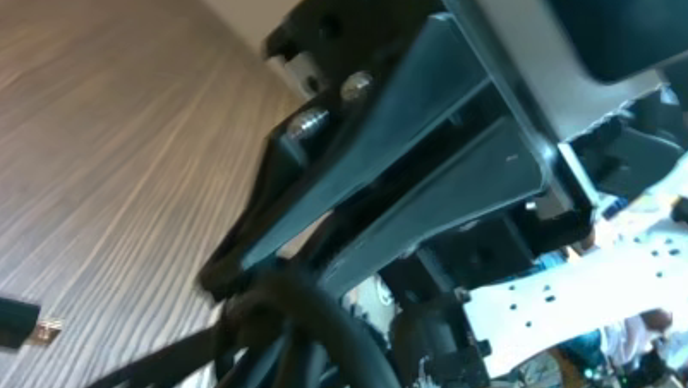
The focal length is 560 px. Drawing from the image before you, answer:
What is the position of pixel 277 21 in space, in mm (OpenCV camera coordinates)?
(-96, -256, 855)

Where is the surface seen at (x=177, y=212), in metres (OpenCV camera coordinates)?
(-0.148, 0.017, 0.522)

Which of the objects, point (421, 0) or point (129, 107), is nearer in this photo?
point (421, 0)

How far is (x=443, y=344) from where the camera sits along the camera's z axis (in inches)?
16.63

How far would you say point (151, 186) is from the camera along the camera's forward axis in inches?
20.37

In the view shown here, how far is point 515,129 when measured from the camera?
0.412ft

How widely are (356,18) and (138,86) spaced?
1.611ft

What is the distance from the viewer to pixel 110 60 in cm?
58.1

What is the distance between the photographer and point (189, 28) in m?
0.754

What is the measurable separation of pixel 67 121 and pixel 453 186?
449 mm

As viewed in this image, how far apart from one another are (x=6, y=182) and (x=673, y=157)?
1.359 feet

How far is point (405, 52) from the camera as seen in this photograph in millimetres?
122

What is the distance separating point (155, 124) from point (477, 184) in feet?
1.660

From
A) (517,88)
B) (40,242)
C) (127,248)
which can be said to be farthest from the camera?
(127,248)

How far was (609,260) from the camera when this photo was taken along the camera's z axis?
1.366ft

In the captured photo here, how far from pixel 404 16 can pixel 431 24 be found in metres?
0.015

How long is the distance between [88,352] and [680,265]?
425 millimetres

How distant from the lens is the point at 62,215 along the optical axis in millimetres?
426

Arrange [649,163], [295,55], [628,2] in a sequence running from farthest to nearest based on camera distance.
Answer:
1. [649,163]
2. [295,55]
3. [628,2]

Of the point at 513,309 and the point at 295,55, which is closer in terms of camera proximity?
the point at 295,55

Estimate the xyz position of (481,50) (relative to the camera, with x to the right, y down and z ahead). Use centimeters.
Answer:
(3.3, -3.4, 13.0)

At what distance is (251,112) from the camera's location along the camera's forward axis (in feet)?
2.458

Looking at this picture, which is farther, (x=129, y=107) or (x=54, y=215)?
(x=129, y=107)
